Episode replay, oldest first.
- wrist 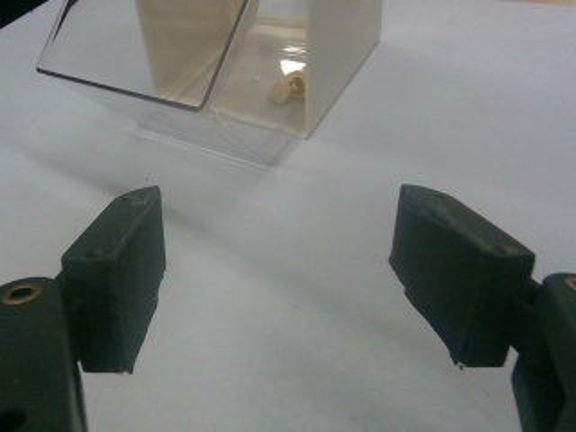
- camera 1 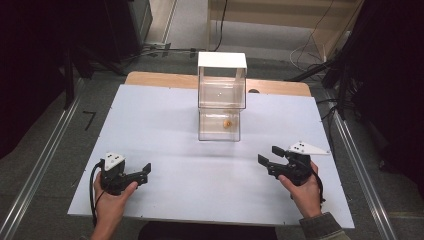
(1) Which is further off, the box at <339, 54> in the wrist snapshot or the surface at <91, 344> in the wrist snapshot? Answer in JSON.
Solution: {"estimate": "box at <339, 54> in the wrist snapshot"}
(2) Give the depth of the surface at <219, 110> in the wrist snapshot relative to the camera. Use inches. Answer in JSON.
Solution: {"estimate_in": 11.2}
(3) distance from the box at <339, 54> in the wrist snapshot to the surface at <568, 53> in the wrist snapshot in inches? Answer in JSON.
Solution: {"estimate_in": 6.1}
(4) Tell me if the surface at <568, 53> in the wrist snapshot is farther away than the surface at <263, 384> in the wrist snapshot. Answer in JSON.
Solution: {"estimate": true}
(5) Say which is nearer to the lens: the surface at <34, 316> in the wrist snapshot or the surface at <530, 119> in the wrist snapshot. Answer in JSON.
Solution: {"estimate": "surface at <34, 316> in the wrist snapshot"}
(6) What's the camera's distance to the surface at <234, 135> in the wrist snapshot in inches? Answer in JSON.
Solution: {"estimate_in": 10.5}
